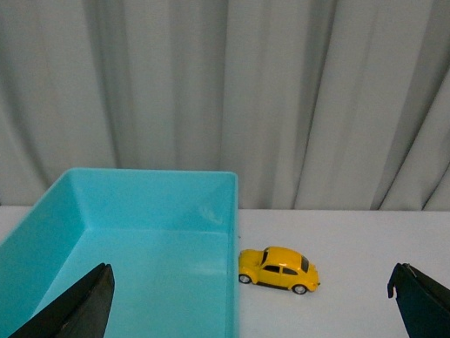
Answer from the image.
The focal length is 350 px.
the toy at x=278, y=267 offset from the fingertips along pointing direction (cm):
24.1
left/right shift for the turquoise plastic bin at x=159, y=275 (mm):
82 left
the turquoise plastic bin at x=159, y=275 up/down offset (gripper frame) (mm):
248 down
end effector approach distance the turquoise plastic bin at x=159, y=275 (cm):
25.9
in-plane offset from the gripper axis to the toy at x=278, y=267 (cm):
6.6 right; 21.7 down
